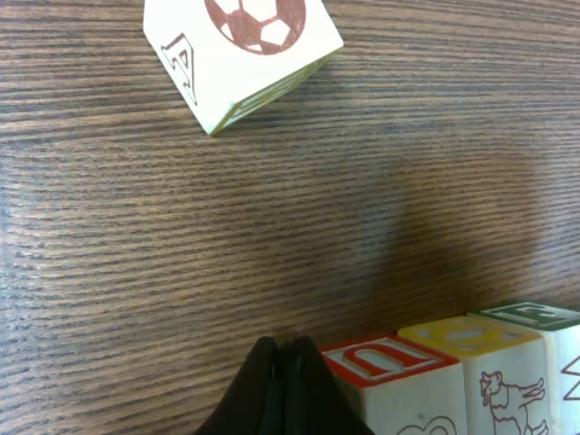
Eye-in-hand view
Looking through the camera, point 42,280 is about 8.8 cm away.
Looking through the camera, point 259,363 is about 7.7 cm away.
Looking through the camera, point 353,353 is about 10.5 cm away.
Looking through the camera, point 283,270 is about 11.0 cm away.
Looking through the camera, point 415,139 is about 13.0 cm away.
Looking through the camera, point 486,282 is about 14.0 cm away.
